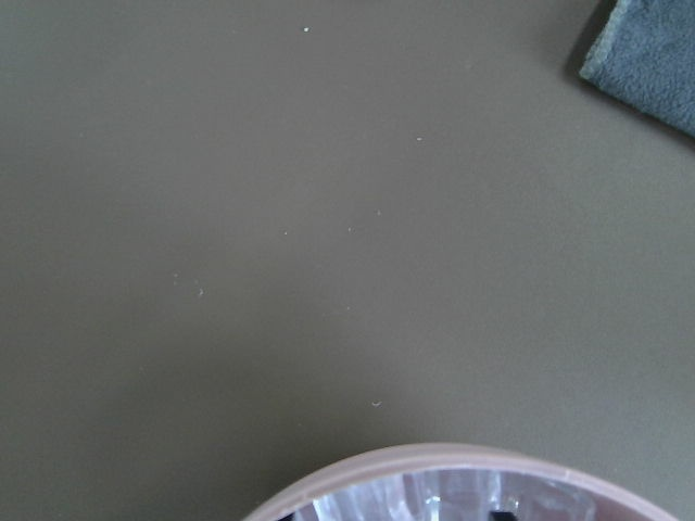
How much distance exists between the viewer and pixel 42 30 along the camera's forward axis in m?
0.237

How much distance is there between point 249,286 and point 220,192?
45 mm

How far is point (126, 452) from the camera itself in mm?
225

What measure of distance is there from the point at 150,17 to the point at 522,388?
24.6 cm

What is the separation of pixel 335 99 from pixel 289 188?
4.8cm

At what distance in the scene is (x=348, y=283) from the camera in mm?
232

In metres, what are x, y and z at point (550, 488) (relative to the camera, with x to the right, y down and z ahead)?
(0.066, 0.076, 0.166)

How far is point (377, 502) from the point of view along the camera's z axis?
6.99 inches

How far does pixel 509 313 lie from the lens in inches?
9.13

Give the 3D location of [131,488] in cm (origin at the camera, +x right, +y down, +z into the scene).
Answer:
(-9.7, 10.3, 22.4)

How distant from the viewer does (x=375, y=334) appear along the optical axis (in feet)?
0.756

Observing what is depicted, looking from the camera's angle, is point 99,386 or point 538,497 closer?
point 538,497

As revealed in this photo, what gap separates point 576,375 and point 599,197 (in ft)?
0.275

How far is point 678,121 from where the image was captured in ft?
0.755

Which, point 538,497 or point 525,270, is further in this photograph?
point 525,270

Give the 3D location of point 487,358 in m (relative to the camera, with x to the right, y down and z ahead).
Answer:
(0.063, 0.046, 0.230)

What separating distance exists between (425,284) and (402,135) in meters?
0.071

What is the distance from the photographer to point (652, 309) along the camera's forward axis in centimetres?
23.3

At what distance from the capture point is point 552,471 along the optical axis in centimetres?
16.2

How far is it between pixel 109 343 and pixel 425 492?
15.2 centimetres
